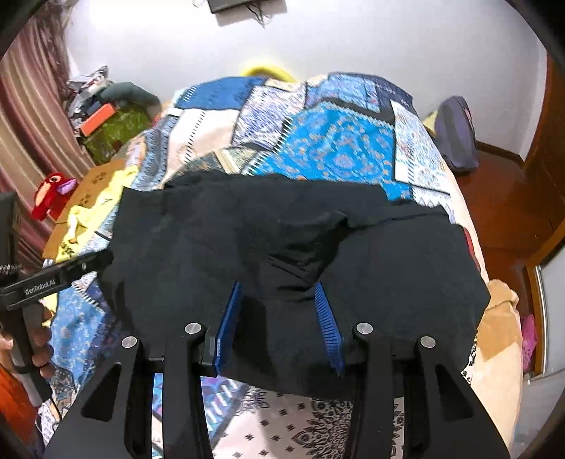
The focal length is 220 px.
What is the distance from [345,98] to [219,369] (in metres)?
0.49

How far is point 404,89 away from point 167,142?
4.263ft

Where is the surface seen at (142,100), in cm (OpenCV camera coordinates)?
(-96.5, -97.2, 112.8)

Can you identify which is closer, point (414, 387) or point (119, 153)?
point (414, 387)

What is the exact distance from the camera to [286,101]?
467mm

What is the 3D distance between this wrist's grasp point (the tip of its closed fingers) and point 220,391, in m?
0.11

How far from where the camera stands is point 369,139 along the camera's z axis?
35.3cm

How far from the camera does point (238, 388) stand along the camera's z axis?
0.15 metres

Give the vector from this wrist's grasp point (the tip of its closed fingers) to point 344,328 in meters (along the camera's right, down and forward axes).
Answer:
(0.026, 0.001, -0.051)

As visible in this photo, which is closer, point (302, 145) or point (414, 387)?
point (414, 387)

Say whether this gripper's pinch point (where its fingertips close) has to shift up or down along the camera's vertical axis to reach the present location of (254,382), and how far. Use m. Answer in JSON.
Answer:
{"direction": "down", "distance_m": 0.058}

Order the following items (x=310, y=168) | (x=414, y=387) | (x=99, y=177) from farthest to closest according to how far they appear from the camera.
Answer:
(x=99, y=177) > (x=310, y=168) > (x=414, y=387)

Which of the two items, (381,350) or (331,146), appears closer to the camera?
(381,350)

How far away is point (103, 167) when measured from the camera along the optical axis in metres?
0.72

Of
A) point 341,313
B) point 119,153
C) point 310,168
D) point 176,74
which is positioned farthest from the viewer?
point 176,74

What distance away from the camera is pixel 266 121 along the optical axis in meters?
0.47

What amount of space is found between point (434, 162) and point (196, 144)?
0.53 metres

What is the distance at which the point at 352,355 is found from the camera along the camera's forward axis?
65 mm

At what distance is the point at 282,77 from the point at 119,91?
3.592 ft

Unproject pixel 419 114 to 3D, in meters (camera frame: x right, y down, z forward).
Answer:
(0.919, -0.771, 1.008)

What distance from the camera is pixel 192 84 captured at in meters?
1.14

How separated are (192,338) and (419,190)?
14.65 inches

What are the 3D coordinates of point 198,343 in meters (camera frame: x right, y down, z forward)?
(-0.029, 0.041, 0.071)

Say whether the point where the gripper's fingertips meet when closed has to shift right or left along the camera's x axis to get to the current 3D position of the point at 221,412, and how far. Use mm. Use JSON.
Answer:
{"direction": "left", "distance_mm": 47}

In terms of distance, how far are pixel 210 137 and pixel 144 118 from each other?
1365mm

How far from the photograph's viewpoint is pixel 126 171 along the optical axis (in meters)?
0.50

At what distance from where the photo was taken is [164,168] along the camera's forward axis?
50.4 centimetres
